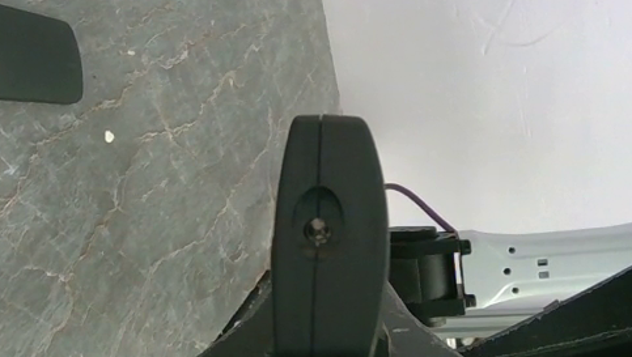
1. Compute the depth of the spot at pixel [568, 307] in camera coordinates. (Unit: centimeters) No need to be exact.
16 cm.
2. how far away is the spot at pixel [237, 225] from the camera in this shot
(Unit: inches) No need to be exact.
17 in.
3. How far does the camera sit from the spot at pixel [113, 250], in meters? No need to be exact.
0.29 m.
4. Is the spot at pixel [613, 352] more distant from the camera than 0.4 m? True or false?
False.
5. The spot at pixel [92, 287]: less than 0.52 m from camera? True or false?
True.
